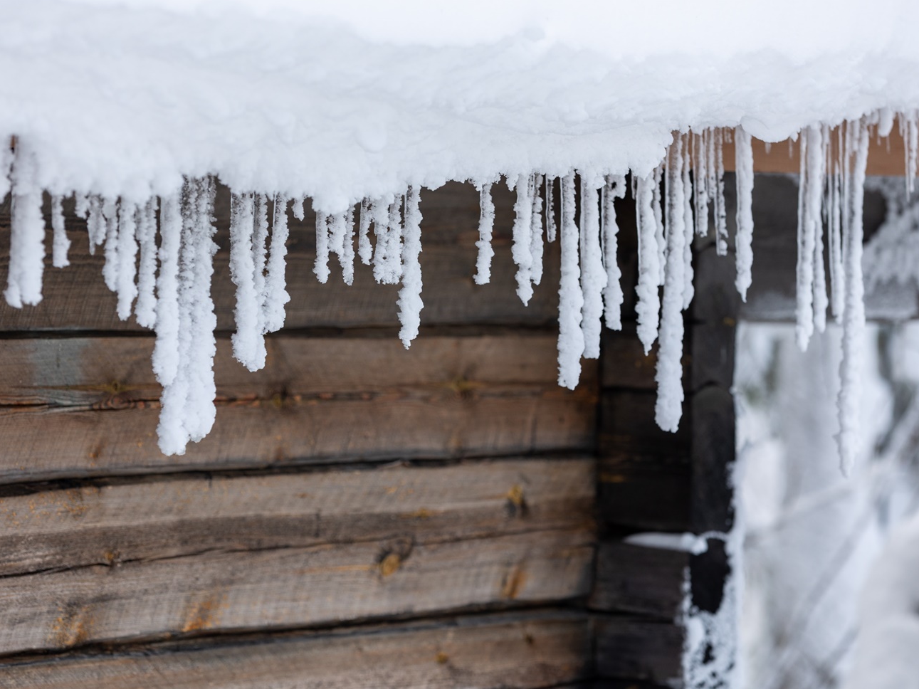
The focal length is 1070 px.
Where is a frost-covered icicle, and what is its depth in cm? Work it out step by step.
Pixel: (853, 300)
Opposite edges: (847, 474), (860, 125)
Apparent size = √((860 − 847)² + (474 − 125)²) = 349 px
Actual size ≈ 44.9 cm
Depth = focal length × actual size / apparent size = 1070 × 44.9 / 349 = 137.7 cm
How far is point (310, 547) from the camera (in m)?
1.641
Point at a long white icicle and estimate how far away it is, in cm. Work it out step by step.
Pixel: (570, 290)
Opposite edges: (568, 176), (570, 387)
Apparent size = √((570 − 568)² + (387 − 176)²) = 211 px
Actual size ≈ 24.9 cm
Depth = focal length × actual size / apparent size = 1070 × 24.9 / 211 = 126.3 cm
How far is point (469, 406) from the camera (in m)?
1.760
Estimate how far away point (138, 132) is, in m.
1.003
